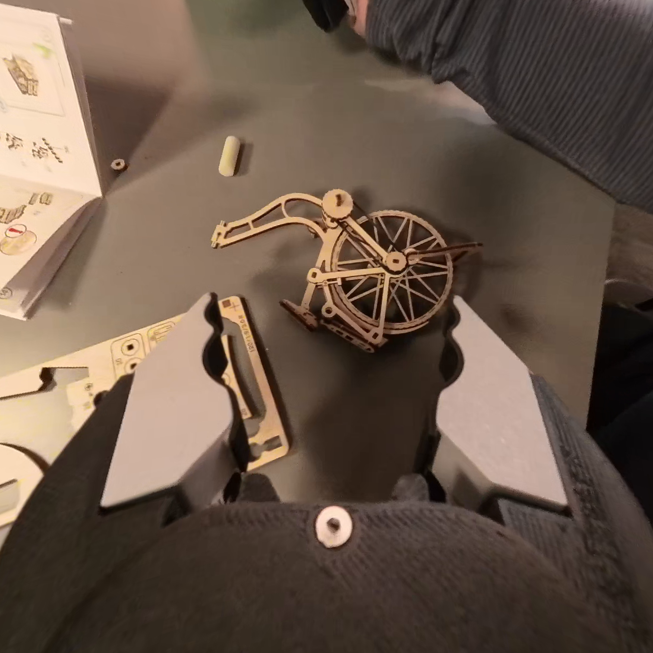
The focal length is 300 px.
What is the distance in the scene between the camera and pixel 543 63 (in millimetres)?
163

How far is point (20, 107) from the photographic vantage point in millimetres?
180

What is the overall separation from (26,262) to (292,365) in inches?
6.10

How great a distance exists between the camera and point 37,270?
176 millimetres

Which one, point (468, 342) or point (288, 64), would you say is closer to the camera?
point (468, 342)

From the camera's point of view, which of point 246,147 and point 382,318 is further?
point 246,147

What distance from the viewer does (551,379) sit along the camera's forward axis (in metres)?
0.155

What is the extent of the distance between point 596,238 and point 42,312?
33.4cm

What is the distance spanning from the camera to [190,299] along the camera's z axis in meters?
0.177

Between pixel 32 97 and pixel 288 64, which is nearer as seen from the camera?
pixel 32 97

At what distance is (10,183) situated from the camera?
201 millimetres

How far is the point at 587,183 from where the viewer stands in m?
0.195

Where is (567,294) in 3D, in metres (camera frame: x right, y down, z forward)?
(0.141, -0.019, 0.170)

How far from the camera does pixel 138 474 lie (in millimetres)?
63

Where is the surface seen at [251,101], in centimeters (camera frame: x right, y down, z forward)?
(-5.6, -17.1, 22.8)

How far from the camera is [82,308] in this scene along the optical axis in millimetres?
177

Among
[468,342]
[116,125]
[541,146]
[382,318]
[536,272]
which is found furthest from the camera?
[116,125]

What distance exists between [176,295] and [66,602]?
0.498 feet

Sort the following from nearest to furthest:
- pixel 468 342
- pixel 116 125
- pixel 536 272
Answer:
pixel 468 342, pixel 536 272, pixel 116 125

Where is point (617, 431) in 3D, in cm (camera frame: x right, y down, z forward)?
(18.9, 6.8, 18.9)

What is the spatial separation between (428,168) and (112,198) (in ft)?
0.698

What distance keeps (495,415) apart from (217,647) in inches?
2.67

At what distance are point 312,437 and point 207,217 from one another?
0.150m
